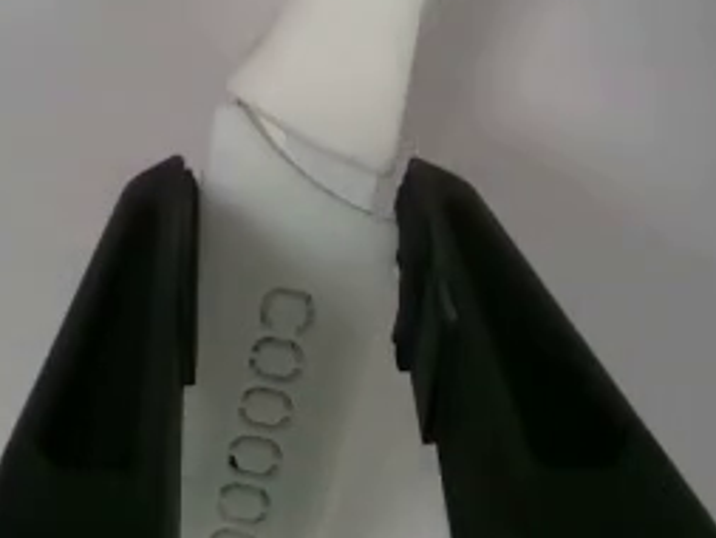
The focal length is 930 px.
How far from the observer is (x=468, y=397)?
0.311ft

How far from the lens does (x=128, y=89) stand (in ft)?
0.54

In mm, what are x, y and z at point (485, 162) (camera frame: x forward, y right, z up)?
(170, 22, 19)

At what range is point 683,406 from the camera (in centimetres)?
17.5

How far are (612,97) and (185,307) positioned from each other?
9.8 cm

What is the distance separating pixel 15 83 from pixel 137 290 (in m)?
0.09

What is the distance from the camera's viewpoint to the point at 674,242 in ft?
0.57

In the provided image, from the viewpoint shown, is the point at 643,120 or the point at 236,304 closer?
the point at 236,304

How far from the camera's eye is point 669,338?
17.5 cm

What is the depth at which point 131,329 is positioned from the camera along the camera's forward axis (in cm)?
9.2

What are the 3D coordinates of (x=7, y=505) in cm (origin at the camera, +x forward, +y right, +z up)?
(7.2, -2.8, -1.9)

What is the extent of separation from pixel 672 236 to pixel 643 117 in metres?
0.02

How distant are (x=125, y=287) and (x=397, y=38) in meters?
0.04

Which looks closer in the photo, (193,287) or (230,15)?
(193,287)

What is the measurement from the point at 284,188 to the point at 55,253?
0.07 m

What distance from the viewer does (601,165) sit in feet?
0.56

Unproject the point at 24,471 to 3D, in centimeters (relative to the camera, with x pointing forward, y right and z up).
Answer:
(7.5, -2.7, -1.7)

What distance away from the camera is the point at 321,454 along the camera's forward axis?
0.13 meters

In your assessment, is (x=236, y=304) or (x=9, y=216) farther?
(x=9, y=216)

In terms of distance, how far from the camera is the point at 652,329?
6.87 inches

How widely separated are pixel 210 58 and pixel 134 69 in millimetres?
14
